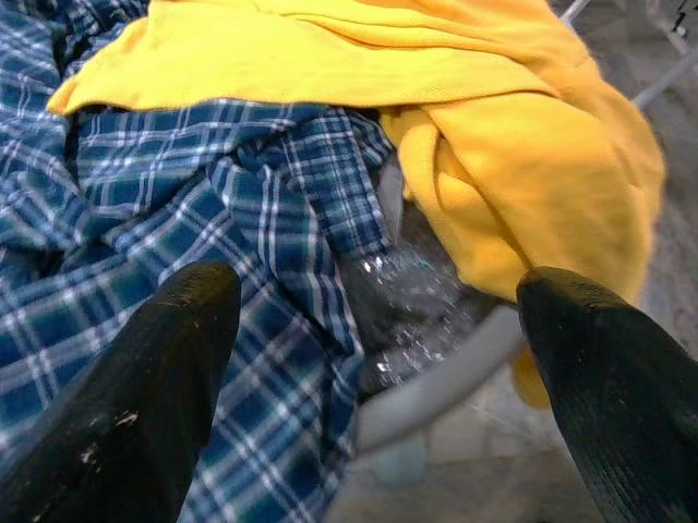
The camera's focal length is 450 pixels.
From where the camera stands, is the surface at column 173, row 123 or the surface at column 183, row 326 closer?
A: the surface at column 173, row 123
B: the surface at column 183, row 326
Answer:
B: the surface at column 183, row 326
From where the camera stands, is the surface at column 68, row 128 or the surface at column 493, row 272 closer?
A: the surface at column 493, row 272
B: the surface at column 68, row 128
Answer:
A: the surface at column 493, row 272
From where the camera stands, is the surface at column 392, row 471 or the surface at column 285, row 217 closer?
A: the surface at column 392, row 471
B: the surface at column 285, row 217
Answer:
B: the surface at column 285, row 217
